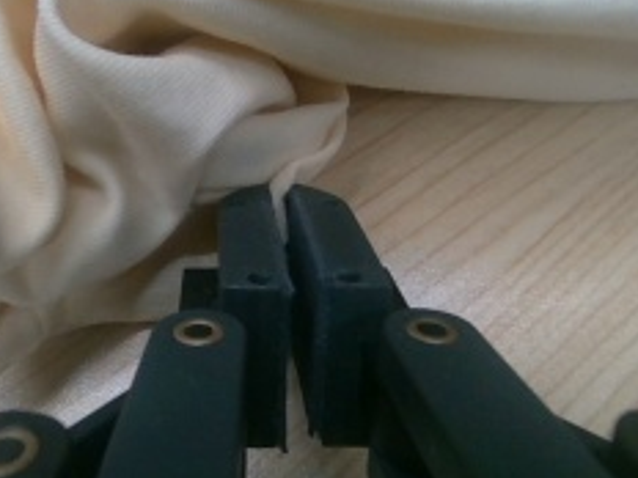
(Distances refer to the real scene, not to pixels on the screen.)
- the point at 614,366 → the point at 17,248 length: 98 mm.
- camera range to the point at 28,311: 78 mm.
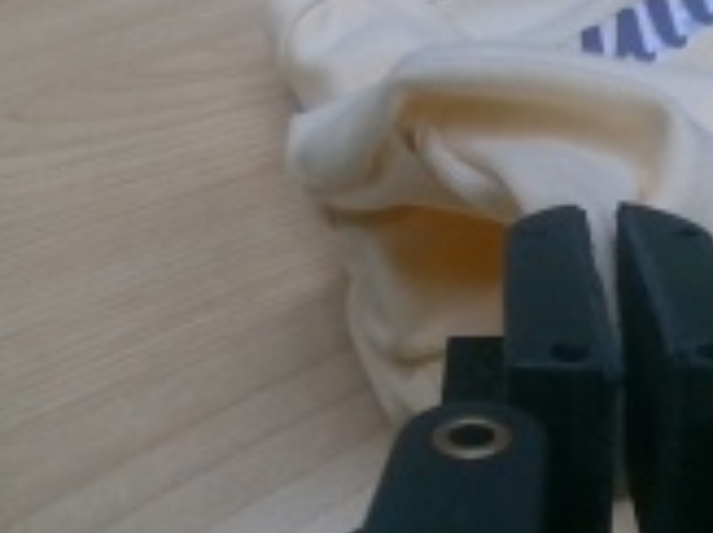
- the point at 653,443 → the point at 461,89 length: 93 mm.
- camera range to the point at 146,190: 242 mm.
